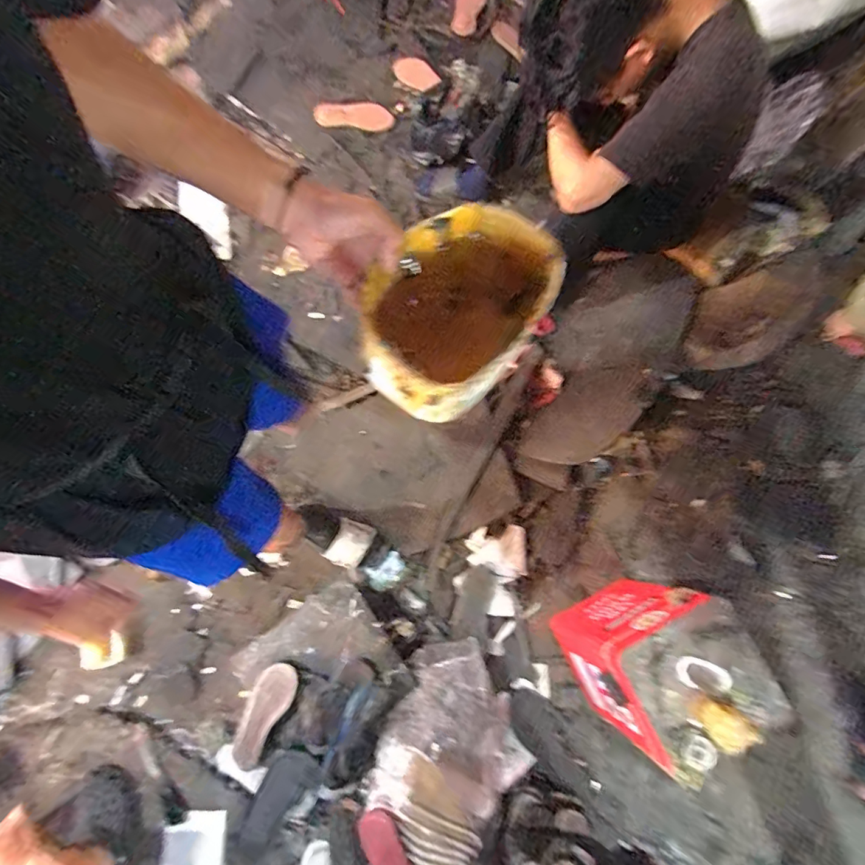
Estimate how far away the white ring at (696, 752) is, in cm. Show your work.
Endpoints: (680, 743), (717, 763)
Real span ≈ 6.8 cm
Span in the image = √((717 - 680)² + (763 - 743)²) = 42 px
Focal length ≈ 470 px
Depth = focal length × real span / span in the image = 470 × 6.8 / 42 = 76.1 cm
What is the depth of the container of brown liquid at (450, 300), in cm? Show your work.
Endpoints: (522, 215), (384, 398)
Real span ≈ 22.1 cm
Span in the image = √((522 - 384)² + (398 - 215)²) = 229 px
Depth = focal length × real span / span in the image = 470 × 22.1 / 229 = 45.4 cm
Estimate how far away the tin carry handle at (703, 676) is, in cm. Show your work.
Endpoints: (674, 667), (733, 684)
Real span ≈ 10.6 cm
Span in the image = √((733 - 674)² + (684 - 667)²) = 61 px
Depth = focal length × real span / span in the image = 470 × 10.6 / 61 = 81.7 cm
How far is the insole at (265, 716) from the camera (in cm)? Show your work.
Endpoints: (288, 664), (238, 764)
Real span ≈ 26.1 cm
Span in the image = √((288 - 238)² + (764 - 664)²) = 112 px
Depth = focal length × real span / span in the image = 470 × 26.1 / 112 = 109.5 cm
